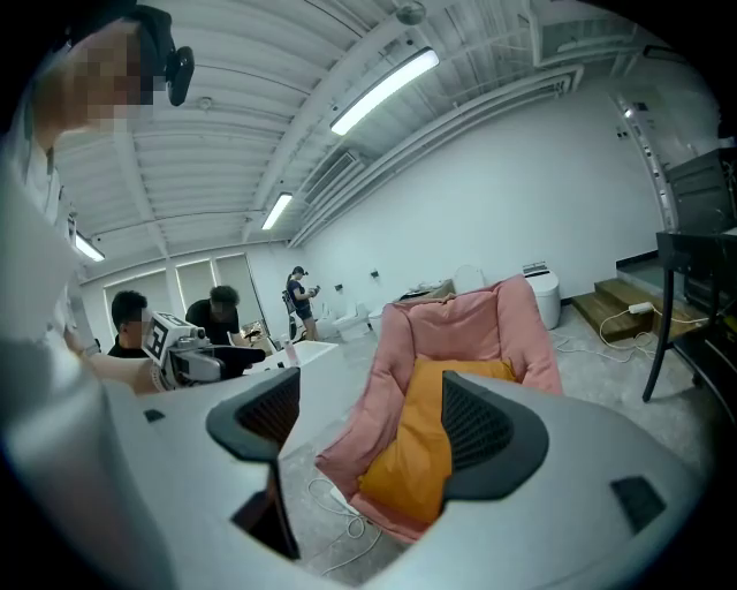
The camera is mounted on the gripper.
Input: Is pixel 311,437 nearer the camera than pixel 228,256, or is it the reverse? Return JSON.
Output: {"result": "pixel 311,437"}
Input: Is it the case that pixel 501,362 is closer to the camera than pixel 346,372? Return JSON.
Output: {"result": true}
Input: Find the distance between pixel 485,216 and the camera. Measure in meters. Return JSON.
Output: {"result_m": 1.84}
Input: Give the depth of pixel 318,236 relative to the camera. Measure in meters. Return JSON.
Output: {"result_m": 4.08}
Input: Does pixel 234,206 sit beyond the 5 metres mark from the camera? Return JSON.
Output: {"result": false}
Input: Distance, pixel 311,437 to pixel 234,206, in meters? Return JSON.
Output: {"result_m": 3.36}
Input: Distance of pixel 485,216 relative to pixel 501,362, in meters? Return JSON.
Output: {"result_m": 2.07}
